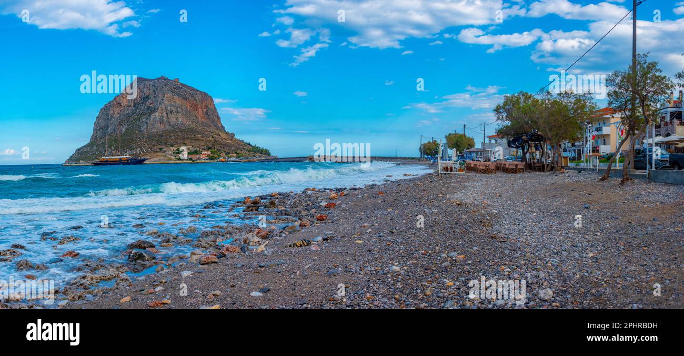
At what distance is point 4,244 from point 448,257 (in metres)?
11.9

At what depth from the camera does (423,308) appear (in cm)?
521

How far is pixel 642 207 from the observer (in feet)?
36.4

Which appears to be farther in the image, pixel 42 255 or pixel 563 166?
pixel 563 166

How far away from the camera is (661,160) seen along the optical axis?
23500 millimetres

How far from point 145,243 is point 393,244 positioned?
21.5 ft

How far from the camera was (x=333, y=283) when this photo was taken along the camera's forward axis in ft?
21.4

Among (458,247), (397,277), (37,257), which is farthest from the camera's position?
(37,257)

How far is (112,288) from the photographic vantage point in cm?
752

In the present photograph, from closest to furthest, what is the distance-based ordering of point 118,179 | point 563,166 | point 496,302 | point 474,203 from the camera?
1. point 496,302
2. point 474,203
3. point 563,166
4. point 118,179

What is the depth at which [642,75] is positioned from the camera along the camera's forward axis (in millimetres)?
15805

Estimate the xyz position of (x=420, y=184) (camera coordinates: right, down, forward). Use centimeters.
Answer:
(459, 38, 2439)

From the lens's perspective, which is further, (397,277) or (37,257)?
(37,257)

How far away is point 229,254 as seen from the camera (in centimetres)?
977

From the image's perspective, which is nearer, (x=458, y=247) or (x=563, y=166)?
(x=458, y=247)

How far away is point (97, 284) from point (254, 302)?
3.86 metres

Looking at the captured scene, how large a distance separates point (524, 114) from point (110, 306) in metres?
36.9

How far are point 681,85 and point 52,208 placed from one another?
26710 millimetres

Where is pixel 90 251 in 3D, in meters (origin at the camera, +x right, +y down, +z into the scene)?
(-6.35, 1.86, 10.56)

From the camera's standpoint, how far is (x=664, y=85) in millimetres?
15570

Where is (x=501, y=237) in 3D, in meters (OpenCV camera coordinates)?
(3.36, 1.26, 8.83)

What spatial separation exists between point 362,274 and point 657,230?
6188 millimetres

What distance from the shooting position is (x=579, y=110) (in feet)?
95.3
